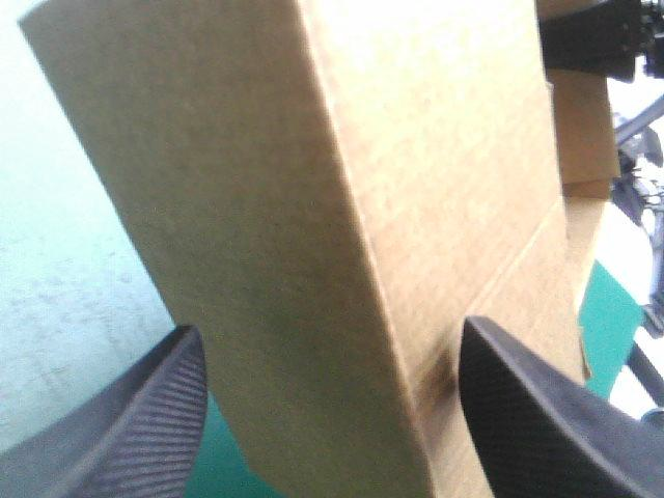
how much distance between gripper fingers and the box located at column 330, row 175
Answer:
4.7 centimeters.
